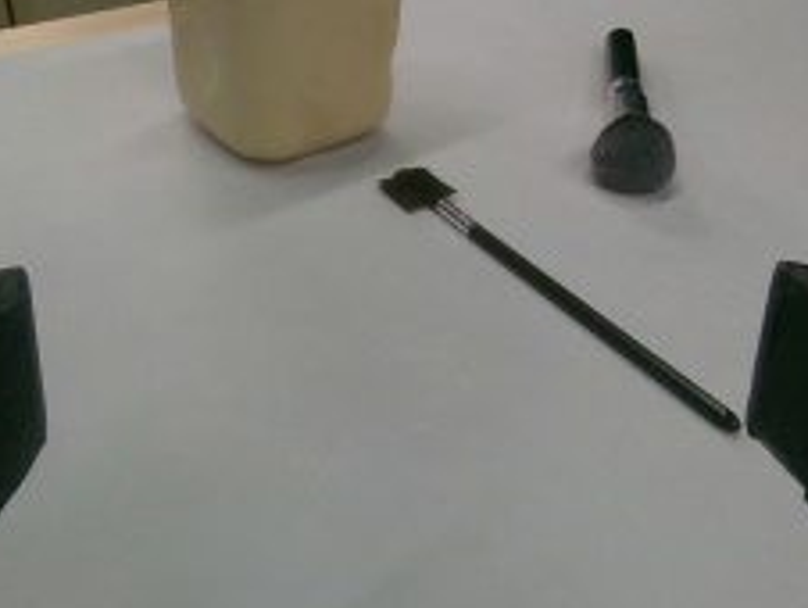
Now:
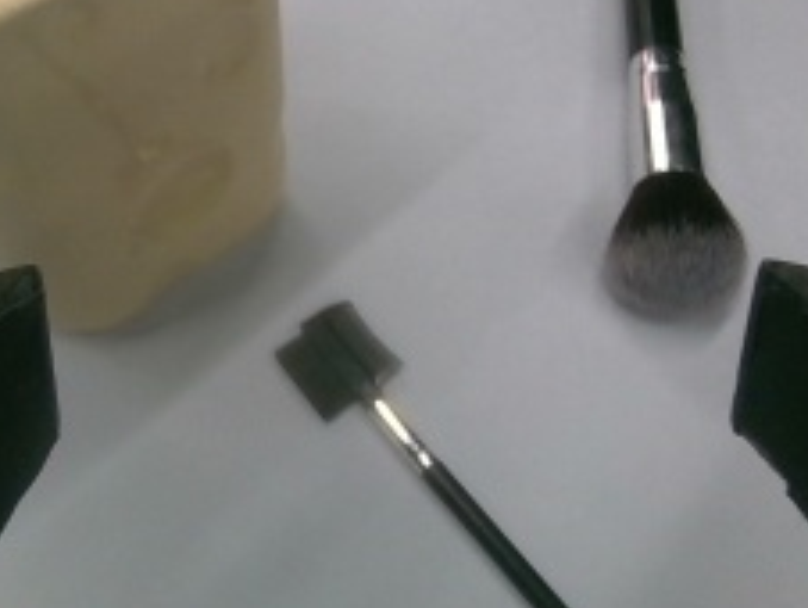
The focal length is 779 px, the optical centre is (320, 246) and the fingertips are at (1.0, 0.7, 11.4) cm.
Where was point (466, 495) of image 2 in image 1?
[498, 241]
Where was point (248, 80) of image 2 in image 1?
out of view
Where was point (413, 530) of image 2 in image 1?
[462, 263]
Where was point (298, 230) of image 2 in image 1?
[391, 145]
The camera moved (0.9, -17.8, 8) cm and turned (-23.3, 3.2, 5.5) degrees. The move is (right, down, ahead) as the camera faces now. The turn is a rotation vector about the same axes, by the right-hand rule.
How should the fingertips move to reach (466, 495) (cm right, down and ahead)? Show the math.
Match in image 1: (498, 241)
Lens distortion: small
Without the rotation = (498, 241) rotated by (23.3, -3.2, -5.5) degrees = (449, -110)
Shift in y = -110 − 495 = -605 px
Pixels from centre = -110 − 246 = -356 px
Depth = (focal length × move down − pixels from centre × move ahead) ÷ shift = (779 × (-17.8) − (-356) × 8) ÷ (-605) = (-13866.2 − (-2848)) ÷ (-605) = -11018.2 ÷ (-605) = 18.2 cm
Right of the camera = (x − centre x) × depth ÷ focal length = (466 − 320) × 18.2 ÷ 779 = 3.4 cm
Down from the camera = (y − centre y) × depth ÷ focal length = (495 − 246) × 18.2 ÷ 779 = 5.8 cm
From the fingertips = (right, down, depth) − fingertips = (3.4, 5.8, 18.2) − (1.0, 0.7, 11.4) = (2.4, 5.1, 6.8) cm
Between the fingers? no
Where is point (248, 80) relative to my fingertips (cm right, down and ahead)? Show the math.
Match in image 1: out of view, so can't triangulate
Depth ≈ 16.5 cm
Right of the camera = (x − centre x) × depth ÷ focal length = (248 − 320) × 16.5 ÷ 779 = -1.5 cm
Down from the camera = (y − centre y) × depth ÷ focal length = (80 − 246) × 16.5 ÷ 779 = -3.5 cm
From the fingertips = (right, down, depth) − fingertips = (-1.5, -3.5, 16.5) − (1.0, 0.7, 11.4) = (-2.5, -4.2, 5.1) cm
Between the fingers? no
